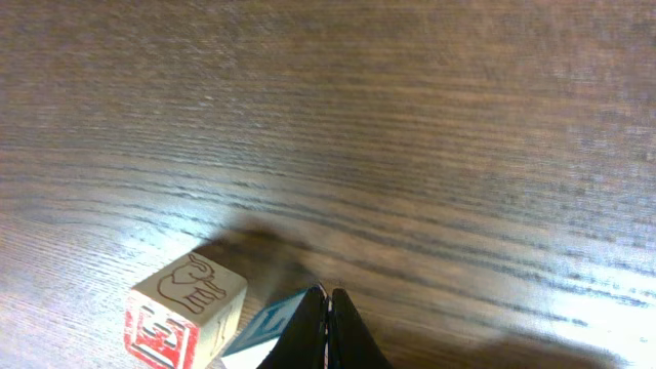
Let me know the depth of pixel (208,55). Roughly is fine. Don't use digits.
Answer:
One hundred sixteen millimetres.
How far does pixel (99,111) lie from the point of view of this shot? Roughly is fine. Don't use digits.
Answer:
One hundred thirty-eight millimetres.
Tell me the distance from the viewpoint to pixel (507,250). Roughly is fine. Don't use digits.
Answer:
One hundred millimetres.
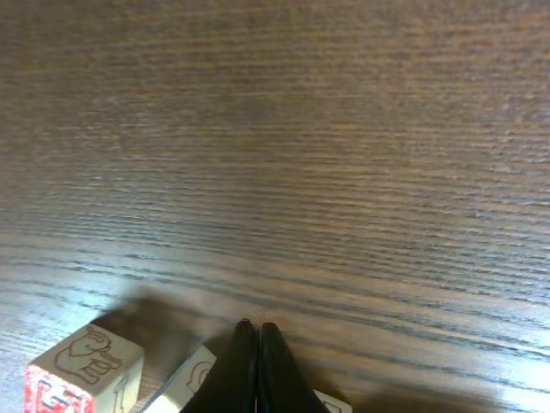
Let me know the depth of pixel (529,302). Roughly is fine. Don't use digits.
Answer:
One hundred eleven millimetres.
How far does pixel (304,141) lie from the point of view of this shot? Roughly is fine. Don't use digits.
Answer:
One hundred nineteen millimetres.
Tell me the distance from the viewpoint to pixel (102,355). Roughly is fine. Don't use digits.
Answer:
One hundred forty millimetres.
